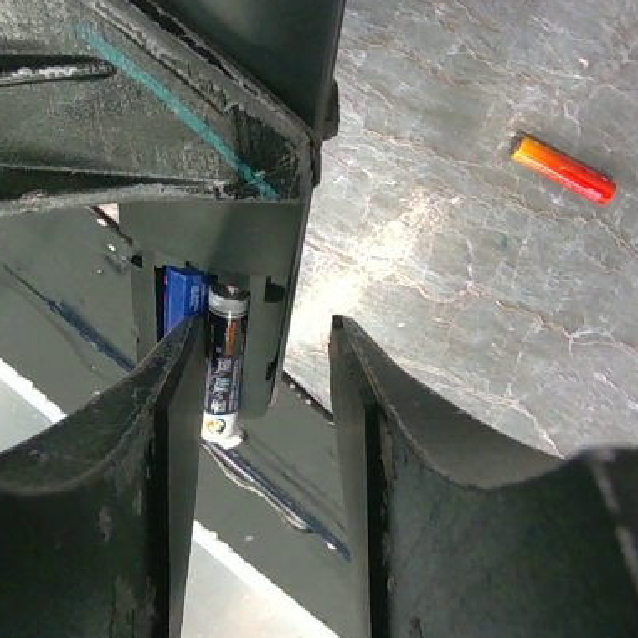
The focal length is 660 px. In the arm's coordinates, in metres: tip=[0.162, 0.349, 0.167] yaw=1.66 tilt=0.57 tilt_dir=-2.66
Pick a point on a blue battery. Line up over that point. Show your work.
Blue battery: pixel (186, 285)
Going straight down, the gripper lands at: (265, 329)
Offset right in the picture ≈ -0.015 m
Offset up in the picture ≈ 0.013 m
Picture right, in the arm's axes = (cos(yaw), sin(yaw)) = (cos(1.66), sin(1.66)) = (-0.089, 0.996)
Picture up, in the arm's axes = (-sin(yaw), cos(yaw)) = (-0.996, -0.089)
Move = offset right * picture right + offset up * picture up = -0.015 * (-0.089, 0.996) + 0.013 * (-0.996, -0.089) = (-0.012, -0.016) m
Target = tip + move = (0.162, 0.349) + (-0.012, -0.016) = (0.150, 0.333) m
Length of the move = sqrt((-0.012)^2 + (-0.016)^2) = 0.02000 m
Already lined up (within 0.02 m)? 0.02000 >= 0.02, so no
